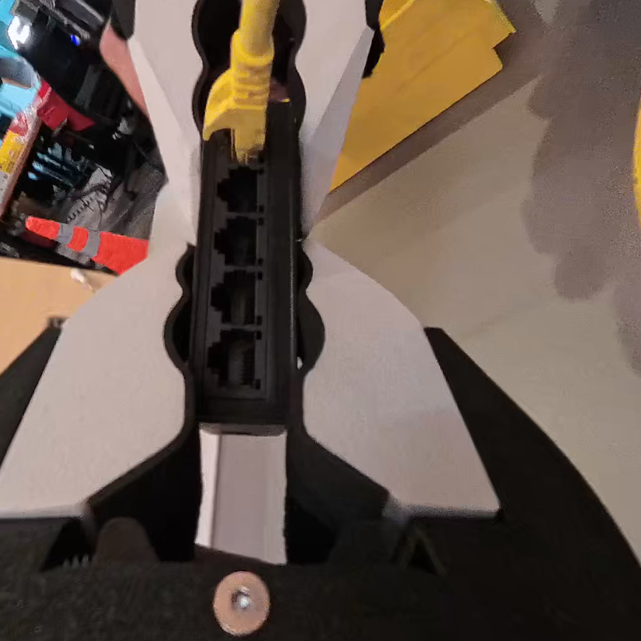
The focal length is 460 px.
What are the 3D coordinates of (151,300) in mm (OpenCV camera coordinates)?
(-37, -5, 96)

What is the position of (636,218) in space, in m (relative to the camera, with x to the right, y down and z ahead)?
(0.165, -0.057, 0.274)

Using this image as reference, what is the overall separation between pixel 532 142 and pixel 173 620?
1.170 feet

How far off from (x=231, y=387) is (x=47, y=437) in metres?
0.040

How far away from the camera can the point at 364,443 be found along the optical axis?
2.91 inches

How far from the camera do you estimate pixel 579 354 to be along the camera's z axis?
27.1 centimetres

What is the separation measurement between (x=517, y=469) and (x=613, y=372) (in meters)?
0.216

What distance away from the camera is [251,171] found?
0.112 metres

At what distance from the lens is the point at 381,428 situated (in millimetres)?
77

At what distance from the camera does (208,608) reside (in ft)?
0.165

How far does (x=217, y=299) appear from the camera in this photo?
105mm

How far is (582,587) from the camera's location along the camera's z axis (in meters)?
0.062

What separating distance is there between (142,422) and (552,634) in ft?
0.188

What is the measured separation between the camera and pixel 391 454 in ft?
0.240

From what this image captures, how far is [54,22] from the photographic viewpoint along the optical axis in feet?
7.752

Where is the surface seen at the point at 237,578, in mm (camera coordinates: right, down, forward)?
(-10, 28, 53)

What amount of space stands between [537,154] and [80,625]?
0.355 meters
